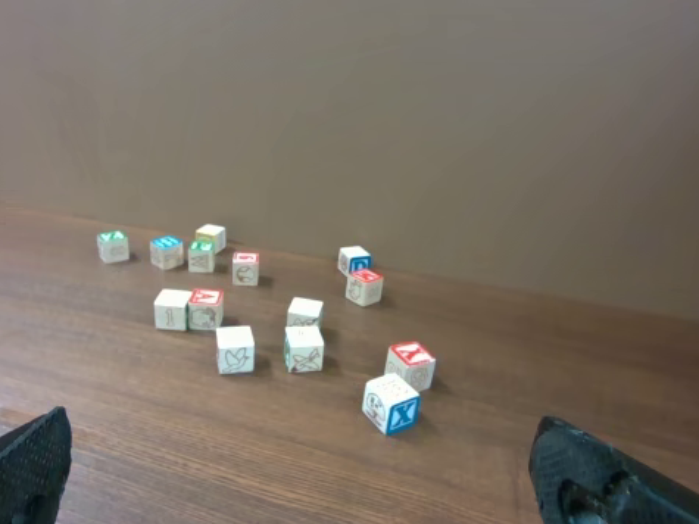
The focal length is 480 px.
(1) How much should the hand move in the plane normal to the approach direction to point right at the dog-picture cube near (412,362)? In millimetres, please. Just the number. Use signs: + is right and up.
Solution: (90, -166)
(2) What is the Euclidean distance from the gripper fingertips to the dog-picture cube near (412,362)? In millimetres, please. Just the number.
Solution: 315
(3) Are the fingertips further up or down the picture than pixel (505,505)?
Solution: up
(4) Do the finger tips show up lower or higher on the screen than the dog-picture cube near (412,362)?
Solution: lower
